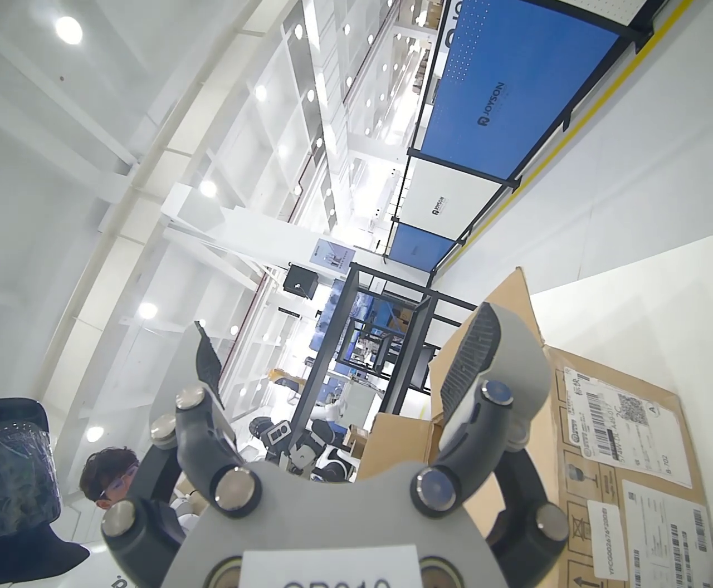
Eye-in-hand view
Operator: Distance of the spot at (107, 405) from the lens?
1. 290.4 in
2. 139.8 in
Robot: 2
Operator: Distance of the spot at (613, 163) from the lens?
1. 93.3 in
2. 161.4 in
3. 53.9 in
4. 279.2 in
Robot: 3
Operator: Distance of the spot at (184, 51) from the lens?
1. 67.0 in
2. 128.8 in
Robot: 2
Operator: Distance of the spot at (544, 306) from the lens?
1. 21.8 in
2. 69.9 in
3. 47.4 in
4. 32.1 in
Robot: 1
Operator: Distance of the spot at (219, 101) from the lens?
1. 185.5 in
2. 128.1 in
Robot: 2
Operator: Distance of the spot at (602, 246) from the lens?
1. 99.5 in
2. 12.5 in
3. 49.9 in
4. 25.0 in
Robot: 3
